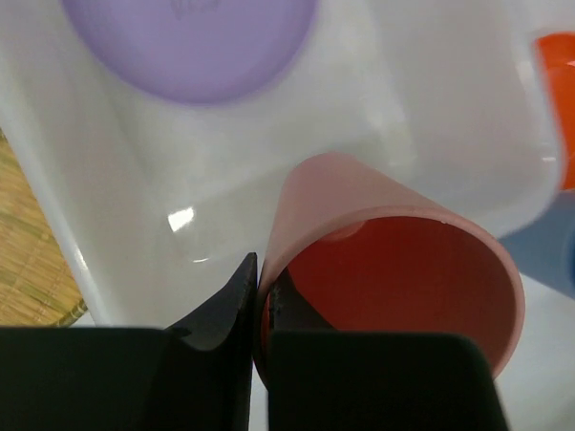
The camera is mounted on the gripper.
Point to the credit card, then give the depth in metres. I can't answer that: there isn't a credit card in the photo.
What depth does the camera see the bin at <376, 109> at, in metres? 0.350 m
Pixel <393, 376> closer than pixel <323, 122>? Write 1 for yes and 0 for no. 1
Please give distance of pixel <536, 386> from the cup at <395, 271>. Measure in metres. 0.372 m
